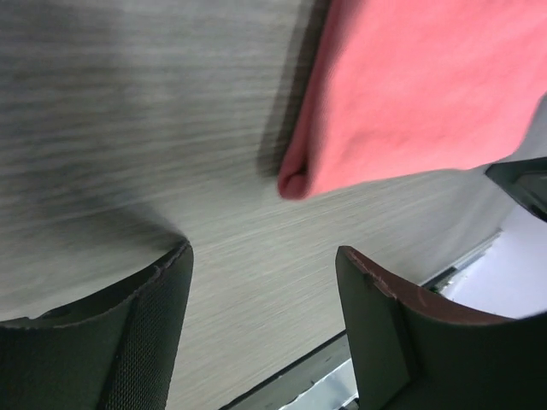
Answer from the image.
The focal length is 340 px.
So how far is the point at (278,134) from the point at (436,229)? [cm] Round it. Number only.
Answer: 31
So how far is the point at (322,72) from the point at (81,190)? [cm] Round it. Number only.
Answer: 9
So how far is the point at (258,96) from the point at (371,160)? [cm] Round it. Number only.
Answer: 6
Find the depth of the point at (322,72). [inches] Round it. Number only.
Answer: 5
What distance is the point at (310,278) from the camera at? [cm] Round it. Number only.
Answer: 25
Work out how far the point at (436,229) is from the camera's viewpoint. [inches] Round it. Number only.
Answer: 15
